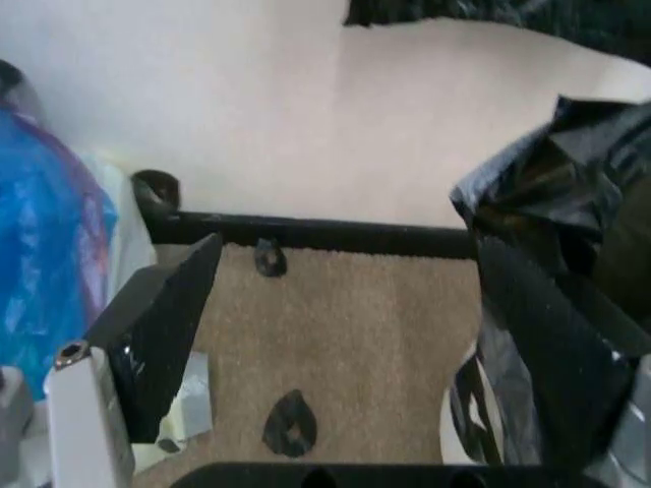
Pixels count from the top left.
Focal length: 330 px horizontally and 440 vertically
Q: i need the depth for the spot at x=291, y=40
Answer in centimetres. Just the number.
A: 35.2
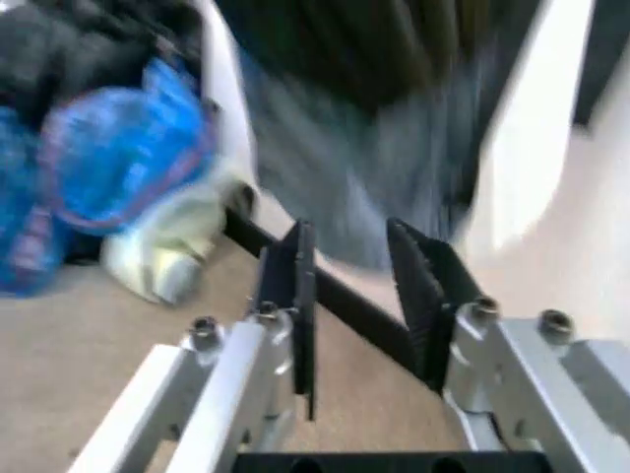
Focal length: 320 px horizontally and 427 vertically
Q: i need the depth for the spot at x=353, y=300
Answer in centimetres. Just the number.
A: 54.9
